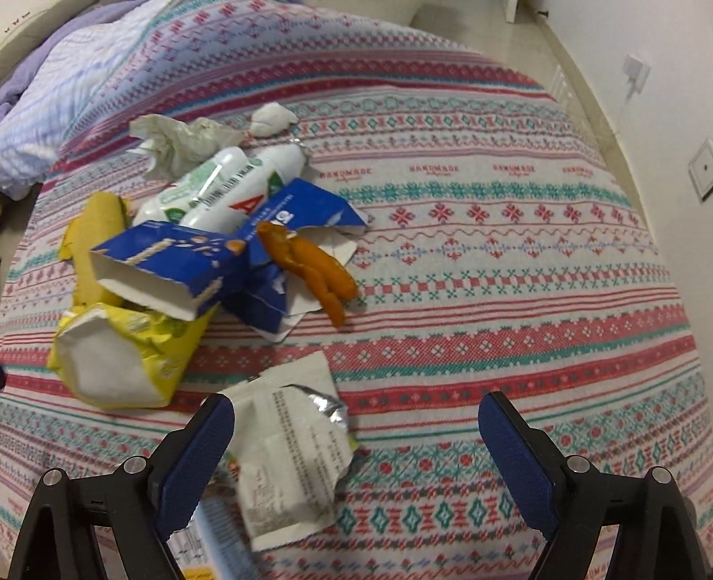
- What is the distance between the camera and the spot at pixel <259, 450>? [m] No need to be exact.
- 0.16 meters
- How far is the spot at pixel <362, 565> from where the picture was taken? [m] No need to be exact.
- 0.14 meters
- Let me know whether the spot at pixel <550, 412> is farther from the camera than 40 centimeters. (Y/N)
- N
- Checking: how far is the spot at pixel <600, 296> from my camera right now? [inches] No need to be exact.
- 8 inches
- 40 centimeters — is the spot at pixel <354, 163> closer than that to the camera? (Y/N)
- Y
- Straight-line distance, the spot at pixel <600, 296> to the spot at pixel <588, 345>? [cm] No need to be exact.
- 4 centimeters
